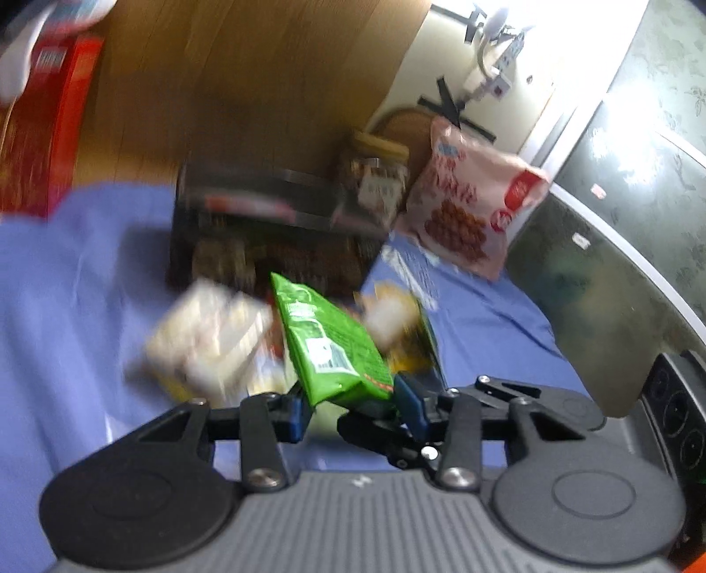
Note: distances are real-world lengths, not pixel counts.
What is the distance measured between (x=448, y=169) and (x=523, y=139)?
1.040 ft

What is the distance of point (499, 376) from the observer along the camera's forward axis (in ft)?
1.208

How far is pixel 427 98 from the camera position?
1.564 ft

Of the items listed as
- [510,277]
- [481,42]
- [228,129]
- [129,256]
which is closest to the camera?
[129,256]

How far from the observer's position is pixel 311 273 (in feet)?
0.993

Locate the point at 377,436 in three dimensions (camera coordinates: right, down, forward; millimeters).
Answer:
(10, 83, 194)

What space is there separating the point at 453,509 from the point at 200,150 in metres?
0.478

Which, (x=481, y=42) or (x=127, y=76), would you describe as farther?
(x=481, y=42)

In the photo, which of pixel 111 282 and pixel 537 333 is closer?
pixel 111 282

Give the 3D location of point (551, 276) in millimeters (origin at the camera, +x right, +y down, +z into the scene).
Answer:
(418, -59, 637)

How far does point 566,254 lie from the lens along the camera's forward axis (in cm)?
60.6

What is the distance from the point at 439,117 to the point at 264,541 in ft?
1.965

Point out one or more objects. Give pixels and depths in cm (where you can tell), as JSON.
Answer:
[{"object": "pink snack bag", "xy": [472, 208], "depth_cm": 51.1}, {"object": "pale packet", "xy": [208, 339], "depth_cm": 19.3}, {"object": "green snack packet", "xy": [329, 344]}]

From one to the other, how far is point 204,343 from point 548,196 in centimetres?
72.9

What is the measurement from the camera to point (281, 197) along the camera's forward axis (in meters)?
0.365

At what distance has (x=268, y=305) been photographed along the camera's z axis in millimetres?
288

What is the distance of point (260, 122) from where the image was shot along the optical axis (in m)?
0.392

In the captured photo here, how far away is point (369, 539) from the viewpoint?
0.146 feet
